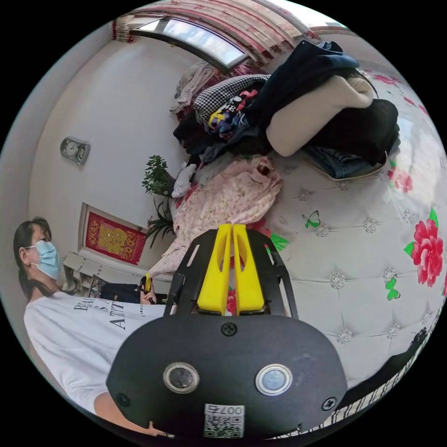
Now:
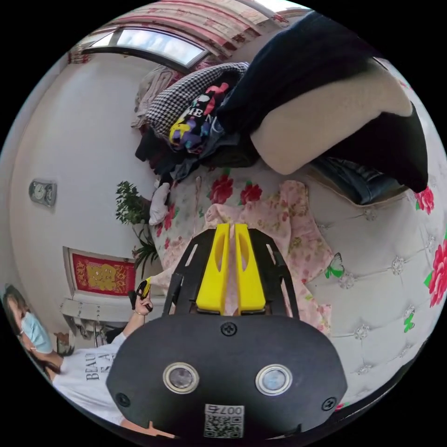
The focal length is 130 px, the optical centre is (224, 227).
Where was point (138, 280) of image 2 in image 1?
[146, 250]
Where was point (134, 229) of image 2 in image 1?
[154, 201]
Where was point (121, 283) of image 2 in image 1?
[128, 250]
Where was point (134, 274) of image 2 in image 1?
[143, 243]
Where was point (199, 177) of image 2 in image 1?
[224, 161]
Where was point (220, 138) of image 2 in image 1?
[245, 128]
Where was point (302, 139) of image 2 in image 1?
[293, 130]
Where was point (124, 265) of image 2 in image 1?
[136, 233]
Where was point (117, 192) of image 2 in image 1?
[147, 164]
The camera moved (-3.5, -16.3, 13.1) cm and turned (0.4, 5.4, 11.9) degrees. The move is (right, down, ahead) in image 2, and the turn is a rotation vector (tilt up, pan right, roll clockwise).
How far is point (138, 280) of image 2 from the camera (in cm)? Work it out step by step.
Same point in image 1: (146, 250)
Lens distortion: too large to triangulate
Depth by eye ≈ 190.0 cm
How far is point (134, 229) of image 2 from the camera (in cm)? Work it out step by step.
Same point in image 1: (154, 201)
Lens distortion: too large to triangulate
Depth by eye ≈ 145.3 cm
